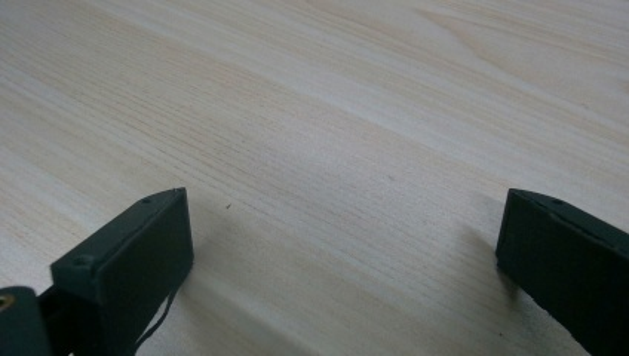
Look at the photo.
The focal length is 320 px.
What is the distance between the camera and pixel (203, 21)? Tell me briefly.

Pixel (203, 21) appears at a camera distance of 6 inches.

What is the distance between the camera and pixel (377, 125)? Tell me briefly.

Pixel (377, 125) appears at a camera distance of 5 inches.

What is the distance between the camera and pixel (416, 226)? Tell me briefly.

Pixel (416, 226) appears at a camera distance of 4 inches.

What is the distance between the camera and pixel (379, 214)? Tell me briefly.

Pixel (379, 214) appears at a camera distance of 4 inches.

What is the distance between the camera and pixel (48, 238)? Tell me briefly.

Pixel (48, 238) appears at a camera distance of 4 inches.

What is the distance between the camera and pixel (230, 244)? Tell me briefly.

Pixel (230, 244) appears at a camera distance of 4 inches.

